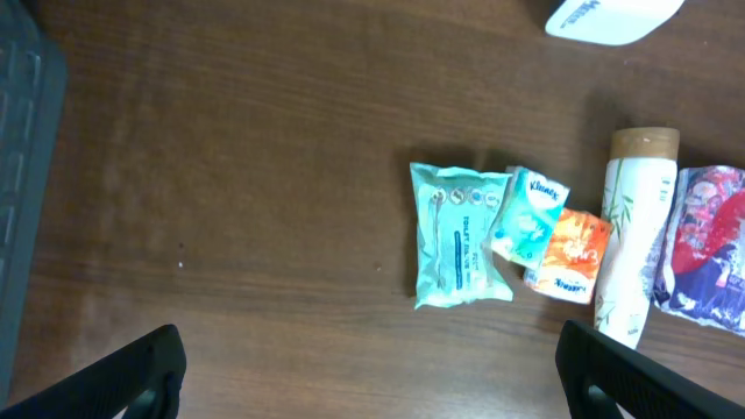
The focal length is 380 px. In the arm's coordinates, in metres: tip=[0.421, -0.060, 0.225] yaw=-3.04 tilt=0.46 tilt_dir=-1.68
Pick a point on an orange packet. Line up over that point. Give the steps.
Orange packet: pixel (565, 277)
Where the gripper would land: (344, 247)
Error right in the image ≈ 0.189 m
Error up in the image ≈ -0.025 m
Image right, in the arm's axes = (cos(yaw), sin(yaw)) = (cos(-3.04), sin(-3.04)) = (-0.995, -0.101)
Image up, in the arm's axes = (-sin(yaw), cos(yaw)) = (0.101, -0.995)
Move = error right * image right + error up * image up = 0.189 * (-0.995, -0.101) + (-0.025) * (0.101, -0.995) = (-0.191, 0.006) m
New position = tip + move = (0.421, -0.060) + (-0.191, 0.006) = (0.230, -0.054) m
Length of the move = sqrt((-0.191)^2 + 0.006^2) = 0.191 m
Lined up before the move (within 0.02 m)? 0.191 >= 0.02, so no
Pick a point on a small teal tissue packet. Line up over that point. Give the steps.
Small teal tissue packet: pixel (459, 193)
Where the gripper would land: (344, 247)
Error right in the image ≈ 0.091 m
Error up in the image ≈ 0.046 m
Image right, in the arm's axes = (cos(yaw), sin(yaw)) = (cos(-3.04), sin(-3.04)) = (-0.995, -0.101)
Image up, in the arm's axes = (-sin(yaw), cos(yaw)) = (0.101, -0.995)
Move = error right * image right + error up * image up = 0.091 * (-0.995, -0.101) + 0.046 * (0.101, -0.995) = (-0.086, -0.055) m
New position = tip + move = (0.421, -0.060) + (-0.086, -0.055) = (0.335, -0.115) m
Length of the move = sqrt((-0.086)^2 + (-0.055)^2) = 0.102 m
Lined up before the move (within 0.02 m)? 0.102 >= 0.02, so no
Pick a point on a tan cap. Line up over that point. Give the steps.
Tan cap: pixel (637, 141)
Where the gripper would land: (344, 247)
Error right in the image ≈ 0.241 m
Error up in the image ≈ 0.091 m
Image right, in the arm's axes = (cos(yaw), sin(yaw)) = (cos(-3.04), sin(-3.04)) = (-0.995, -0.101)
Image up, in the arm's axes = (-sin(yaw), cos(yaw)) = (0.101, -0.995)
Move = error right * image right + error up * image up = 0.241 * (-0.995, -0.101) + 0.091 * (0.101, -0.995) = (-0.231, -0.115) m
New position = tip + move = (0.421, -0.060) + (-0.231, -0.115) = (0.190, -0.175) m
Length of the move = sqrt((-0.231)^2 + (-0.115)^2) = 0.258 m
Lined up before the move (within 0.02 m)? 0.258 >= 0.02, so no
